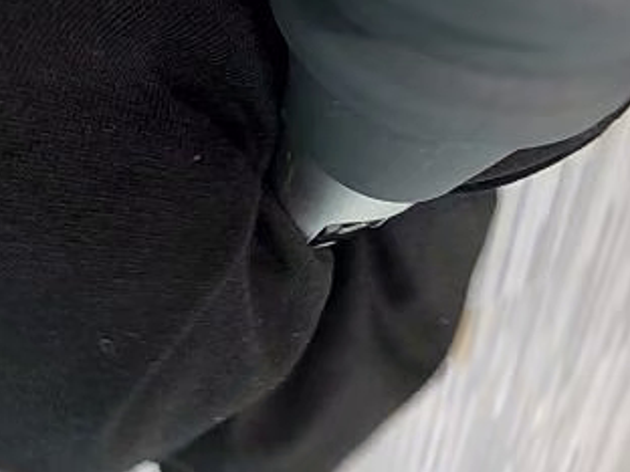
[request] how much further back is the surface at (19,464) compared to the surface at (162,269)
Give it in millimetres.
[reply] 25
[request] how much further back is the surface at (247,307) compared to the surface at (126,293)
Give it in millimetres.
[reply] 21
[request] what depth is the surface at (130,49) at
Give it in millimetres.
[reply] 69
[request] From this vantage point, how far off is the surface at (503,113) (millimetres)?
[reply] 79
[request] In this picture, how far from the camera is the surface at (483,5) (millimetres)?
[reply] 66
